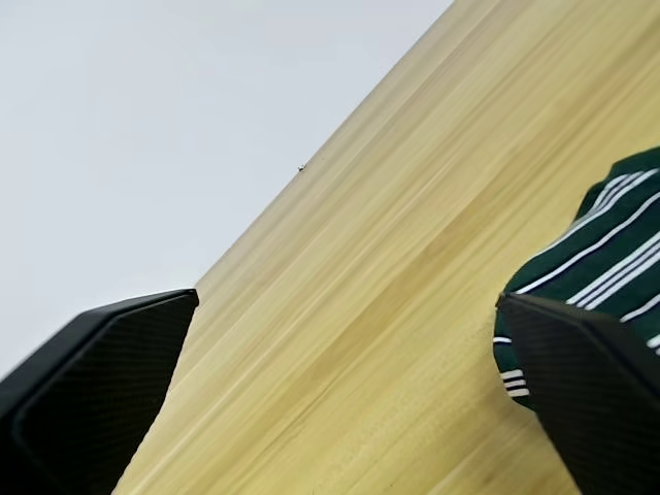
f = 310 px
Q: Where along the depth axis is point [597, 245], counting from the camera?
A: 0.16 meters
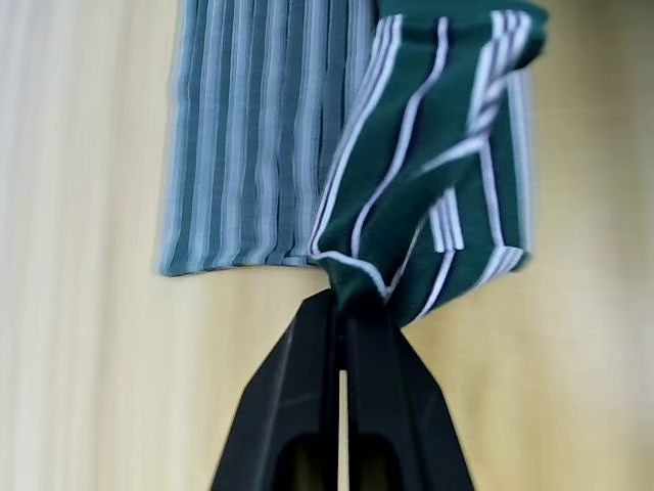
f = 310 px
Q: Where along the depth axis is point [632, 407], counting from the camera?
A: 0.13 meters
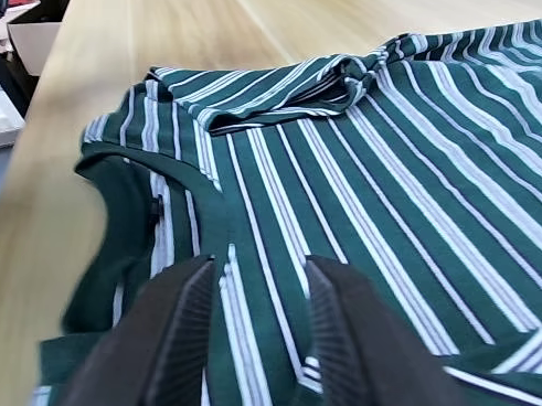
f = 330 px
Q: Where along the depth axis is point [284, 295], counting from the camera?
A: 0.14 meters
